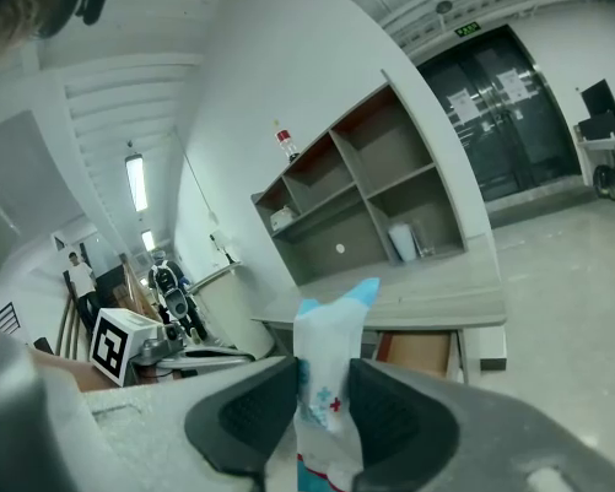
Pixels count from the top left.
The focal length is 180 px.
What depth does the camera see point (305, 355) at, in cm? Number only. 9.4
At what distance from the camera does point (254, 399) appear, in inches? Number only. 2.3
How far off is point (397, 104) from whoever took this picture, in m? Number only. 0.527
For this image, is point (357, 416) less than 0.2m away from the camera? yes
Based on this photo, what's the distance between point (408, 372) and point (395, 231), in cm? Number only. 62.0
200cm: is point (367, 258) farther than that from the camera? no
